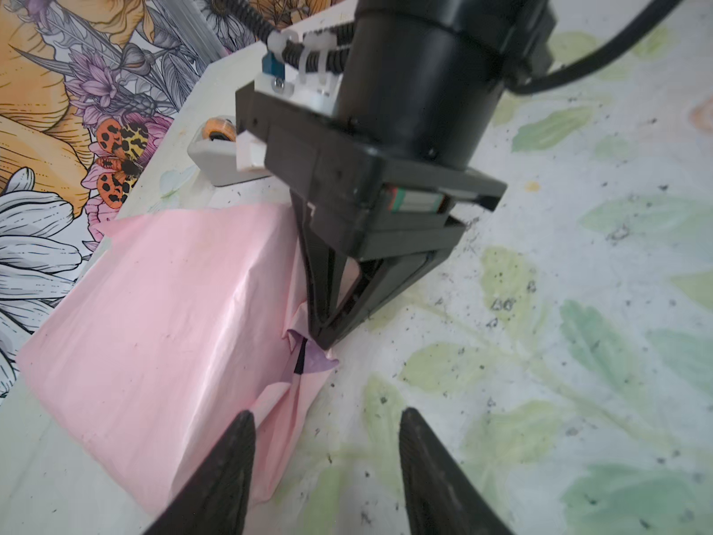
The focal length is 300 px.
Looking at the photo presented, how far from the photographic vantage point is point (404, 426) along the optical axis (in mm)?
98

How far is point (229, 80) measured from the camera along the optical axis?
495 millimetres

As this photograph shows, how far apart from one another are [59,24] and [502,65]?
0.63m

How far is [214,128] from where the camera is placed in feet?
0.99

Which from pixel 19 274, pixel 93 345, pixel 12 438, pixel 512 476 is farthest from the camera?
pixel 19 274

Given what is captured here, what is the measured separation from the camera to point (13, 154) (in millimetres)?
349

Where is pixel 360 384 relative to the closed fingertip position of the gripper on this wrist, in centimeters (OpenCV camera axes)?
(1.1, 1.8, 9.1)

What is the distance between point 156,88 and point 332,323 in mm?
625

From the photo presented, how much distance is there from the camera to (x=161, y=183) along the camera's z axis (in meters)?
0.42

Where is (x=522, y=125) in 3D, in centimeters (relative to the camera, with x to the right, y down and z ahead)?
(12.0, -9.8, 23.0)

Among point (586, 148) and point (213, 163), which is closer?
point (586, 148)

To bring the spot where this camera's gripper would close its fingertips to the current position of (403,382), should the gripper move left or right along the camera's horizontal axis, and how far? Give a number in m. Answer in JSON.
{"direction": "right", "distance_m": 0.036}

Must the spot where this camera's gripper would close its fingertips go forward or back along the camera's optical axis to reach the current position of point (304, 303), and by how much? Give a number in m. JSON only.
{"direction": "forward", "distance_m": 0.074}

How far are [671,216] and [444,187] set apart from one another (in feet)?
0.49

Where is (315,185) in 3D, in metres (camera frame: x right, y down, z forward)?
(-0.013, -0.023, 0.086)

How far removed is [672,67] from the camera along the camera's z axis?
20.9cm

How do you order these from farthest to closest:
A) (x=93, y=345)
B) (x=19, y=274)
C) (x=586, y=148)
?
(x=19, y=274), (x=586, y=148), (x=93, y=345)

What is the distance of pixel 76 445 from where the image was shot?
248mm

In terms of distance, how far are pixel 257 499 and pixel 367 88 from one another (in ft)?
0.61

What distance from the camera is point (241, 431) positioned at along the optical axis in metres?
0.08

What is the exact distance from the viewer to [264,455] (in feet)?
0.50

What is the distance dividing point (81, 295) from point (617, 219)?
0.35 meters

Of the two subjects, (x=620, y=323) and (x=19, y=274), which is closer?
(x=620, y=323)

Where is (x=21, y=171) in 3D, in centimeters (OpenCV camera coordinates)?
(-45.0, -12.0, 35.6)

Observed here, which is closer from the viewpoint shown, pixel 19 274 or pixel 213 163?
pixel 213 163

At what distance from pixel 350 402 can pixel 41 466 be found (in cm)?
30.6

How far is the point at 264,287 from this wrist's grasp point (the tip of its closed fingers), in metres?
0.08
